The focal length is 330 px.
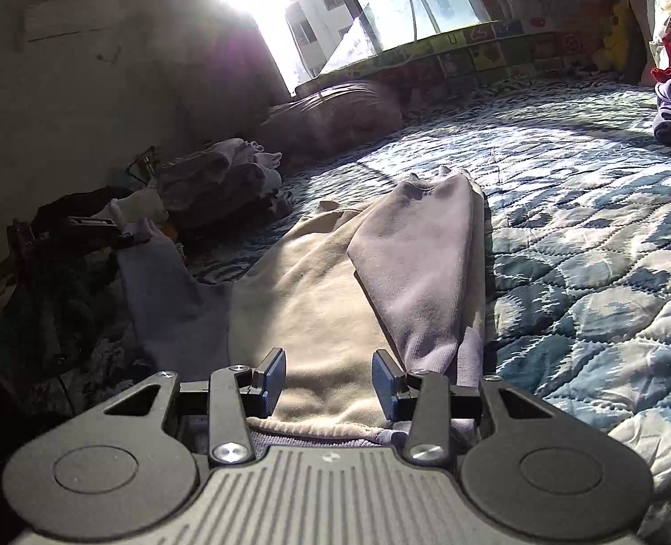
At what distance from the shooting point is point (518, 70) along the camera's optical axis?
4.328 feet

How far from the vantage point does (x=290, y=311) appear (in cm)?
28.1

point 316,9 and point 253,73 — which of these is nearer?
point 316,9

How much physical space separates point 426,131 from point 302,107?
0.601 m

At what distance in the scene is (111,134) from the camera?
1.564m

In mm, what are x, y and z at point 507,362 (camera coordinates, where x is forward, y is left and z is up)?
(156, -92, -48)

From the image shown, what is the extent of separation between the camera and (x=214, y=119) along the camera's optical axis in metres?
2.034

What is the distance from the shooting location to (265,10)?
5.167 feet

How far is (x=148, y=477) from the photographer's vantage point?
4.4 centimetres

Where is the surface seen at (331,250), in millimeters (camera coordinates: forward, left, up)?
(338, 4, 22)

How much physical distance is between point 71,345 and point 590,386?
37.5 cm

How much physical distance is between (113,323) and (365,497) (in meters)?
0.583

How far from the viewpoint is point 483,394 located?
7.5 centimetres

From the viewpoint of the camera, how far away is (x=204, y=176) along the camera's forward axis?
0.593 meters

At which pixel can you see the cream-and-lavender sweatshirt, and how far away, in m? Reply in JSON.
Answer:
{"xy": [315, 297], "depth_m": 0.284}

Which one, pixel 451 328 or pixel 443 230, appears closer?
pixel 451 328

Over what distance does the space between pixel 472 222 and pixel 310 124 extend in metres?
1.189

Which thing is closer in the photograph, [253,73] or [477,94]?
[477,94]
